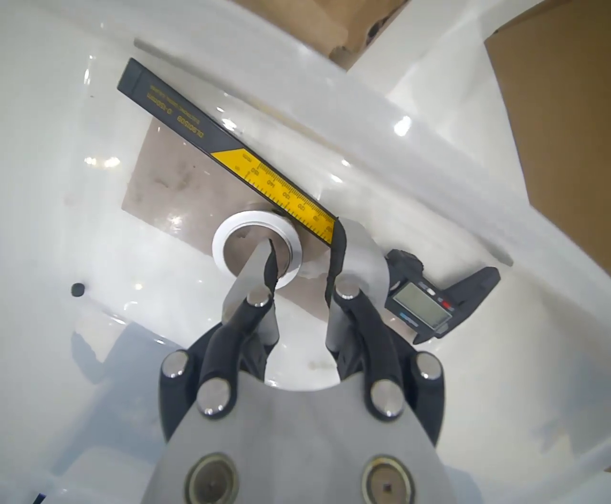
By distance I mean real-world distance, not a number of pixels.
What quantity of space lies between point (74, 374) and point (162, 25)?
0.29m

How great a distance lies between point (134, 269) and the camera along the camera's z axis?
0.15 meters

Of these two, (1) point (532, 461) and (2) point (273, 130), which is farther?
(1) point (532, 461)

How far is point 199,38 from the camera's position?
0.312ft

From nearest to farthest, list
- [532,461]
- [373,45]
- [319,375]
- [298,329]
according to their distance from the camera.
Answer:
1. [373,45]
2. [298,329]
3. [319,375]
4. [532,461]

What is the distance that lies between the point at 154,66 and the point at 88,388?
28.3 cm

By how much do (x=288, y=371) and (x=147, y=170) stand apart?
17.6 centimetres

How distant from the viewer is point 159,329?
0.17 m

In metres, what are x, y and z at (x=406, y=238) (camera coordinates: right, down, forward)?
(0.062, -0.003, 0.138)

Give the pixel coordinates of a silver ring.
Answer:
(220, 243)

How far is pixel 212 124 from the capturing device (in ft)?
0.34

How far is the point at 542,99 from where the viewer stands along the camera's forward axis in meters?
0.09

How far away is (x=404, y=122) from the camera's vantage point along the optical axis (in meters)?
0.11

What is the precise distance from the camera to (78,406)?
0.719 ft

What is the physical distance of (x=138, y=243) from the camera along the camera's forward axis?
138 millimetres

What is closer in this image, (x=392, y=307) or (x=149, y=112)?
(x=149, y=112)

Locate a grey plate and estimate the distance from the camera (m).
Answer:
[161,181], 0.122 m

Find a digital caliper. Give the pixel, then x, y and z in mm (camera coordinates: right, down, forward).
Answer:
(268, 179), at (-18, -32, 115)

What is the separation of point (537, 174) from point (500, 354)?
0.516 feet

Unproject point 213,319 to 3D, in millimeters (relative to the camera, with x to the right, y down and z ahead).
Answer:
(-66, 55, 164)
